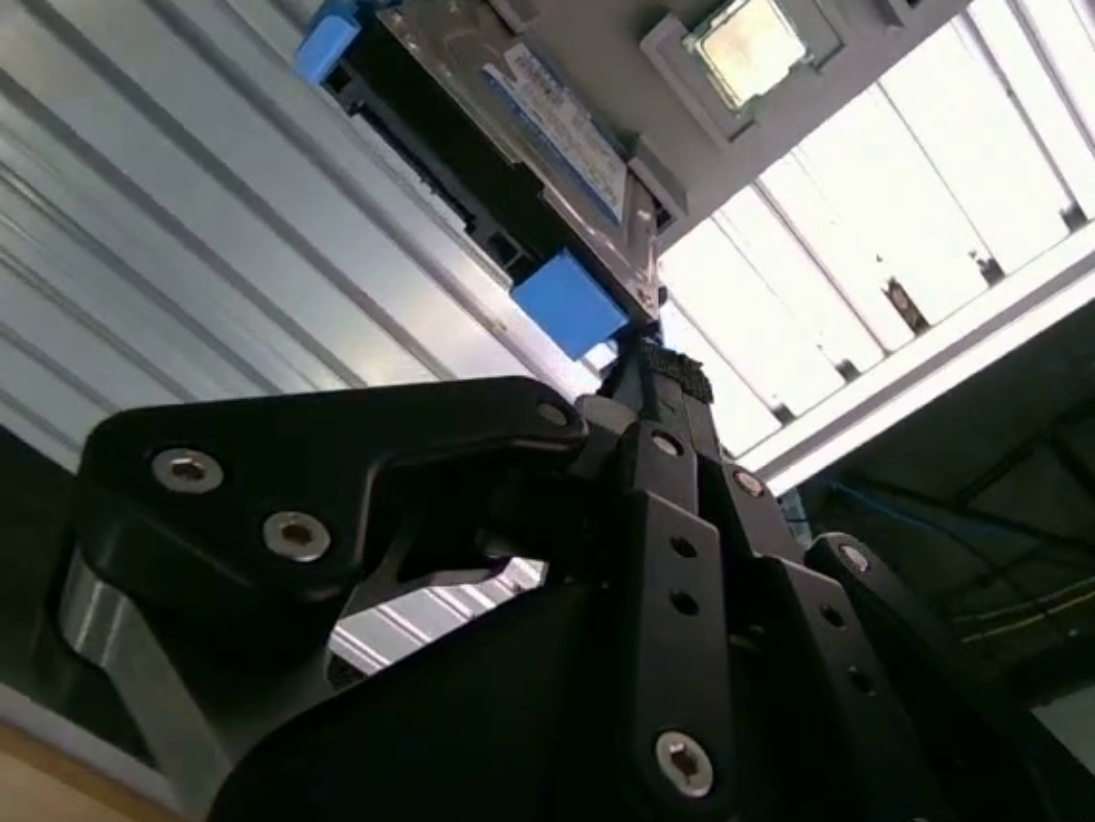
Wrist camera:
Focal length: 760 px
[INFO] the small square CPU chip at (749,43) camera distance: 29.1 cm
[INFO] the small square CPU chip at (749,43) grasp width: 3.3 cm
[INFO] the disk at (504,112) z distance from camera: 20.3 cm
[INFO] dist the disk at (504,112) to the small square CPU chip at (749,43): 13.6 cm
